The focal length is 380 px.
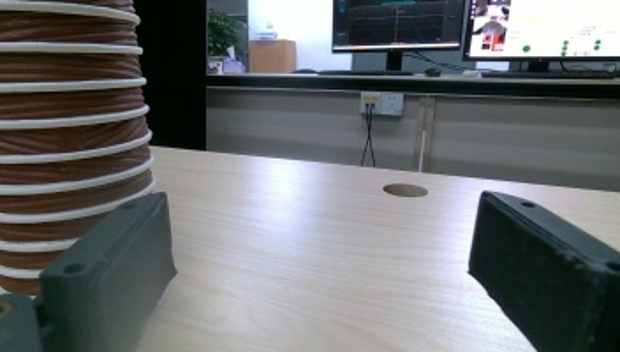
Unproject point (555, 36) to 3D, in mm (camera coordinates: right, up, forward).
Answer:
(934, 533, 1524)

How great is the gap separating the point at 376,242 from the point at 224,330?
15.0 centimetres

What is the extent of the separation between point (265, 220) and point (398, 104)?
1.30 meters

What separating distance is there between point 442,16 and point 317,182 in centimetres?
152.7

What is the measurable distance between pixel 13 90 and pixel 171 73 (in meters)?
1.36

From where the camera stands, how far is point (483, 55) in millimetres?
1621

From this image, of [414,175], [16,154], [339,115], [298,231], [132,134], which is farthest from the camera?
[339,115]

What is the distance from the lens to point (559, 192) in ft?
1.57

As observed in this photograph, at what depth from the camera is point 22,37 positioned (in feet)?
0.47

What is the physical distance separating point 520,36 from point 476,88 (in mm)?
344

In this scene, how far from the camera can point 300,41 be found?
455.6 cm

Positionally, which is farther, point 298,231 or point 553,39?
point 553,39

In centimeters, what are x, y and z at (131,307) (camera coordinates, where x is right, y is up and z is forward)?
(-3.5, -2.6, 7.3)

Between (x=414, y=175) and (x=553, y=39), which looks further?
(x=553, y=39)

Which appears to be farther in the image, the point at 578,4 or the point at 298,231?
the point at 578,4

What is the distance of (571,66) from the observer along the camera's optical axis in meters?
1.66

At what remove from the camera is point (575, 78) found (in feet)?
4.57

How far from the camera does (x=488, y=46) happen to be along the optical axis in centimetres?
160.7

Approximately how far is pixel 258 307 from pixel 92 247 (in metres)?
0.16

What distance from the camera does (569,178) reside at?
1.42m

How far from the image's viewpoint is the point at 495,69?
168.9cm

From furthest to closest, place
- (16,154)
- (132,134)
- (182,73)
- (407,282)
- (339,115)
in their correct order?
(339,115)
(182,73)
(407,282)
(132,134)
(16,154)

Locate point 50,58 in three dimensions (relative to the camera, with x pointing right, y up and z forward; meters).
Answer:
(-0.105, 0.048, 0.150)
